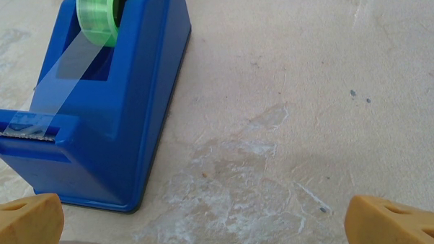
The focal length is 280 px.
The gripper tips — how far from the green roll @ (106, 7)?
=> 10.7 cm
